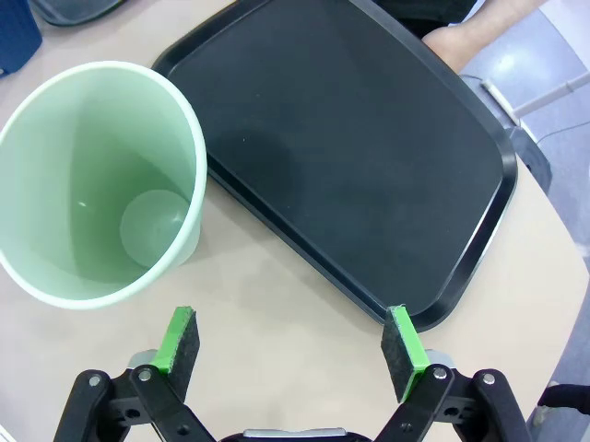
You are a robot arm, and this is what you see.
the surface at (319, 237) / the surface at (425, 279) distance = 109 millimeters.
viewer distance to the surface at (425, 279) = 289 millimeters.
distance from camera to the surface at (489, 158) = 325 millimeters.
